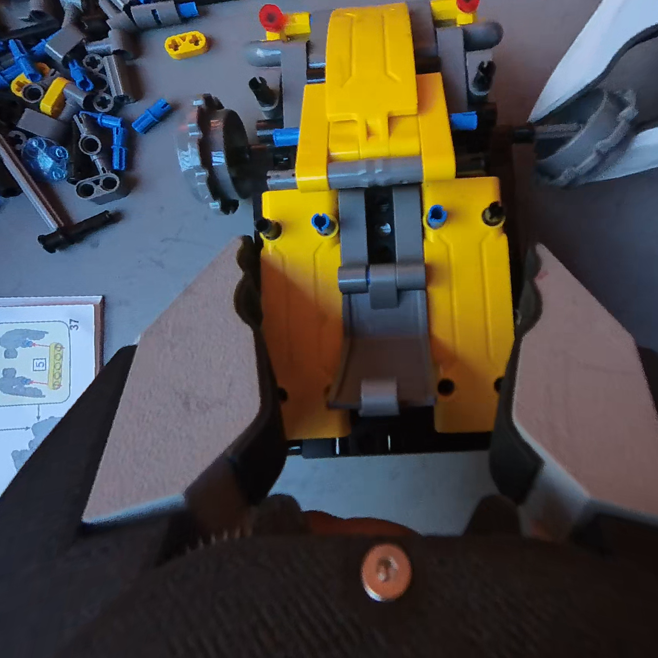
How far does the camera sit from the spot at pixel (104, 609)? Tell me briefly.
About 5.8 cm.
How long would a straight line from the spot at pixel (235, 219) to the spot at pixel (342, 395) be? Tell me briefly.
It comes to 9.1 cm.
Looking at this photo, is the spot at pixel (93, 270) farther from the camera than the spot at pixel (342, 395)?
Yep.
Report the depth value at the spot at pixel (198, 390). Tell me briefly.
It's about 8.4 cm away.
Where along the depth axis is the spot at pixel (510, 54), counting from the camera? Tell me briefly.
16.3 cm or so.
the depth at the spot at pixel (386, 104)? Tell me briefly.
Somewhere near 10.2 cm.
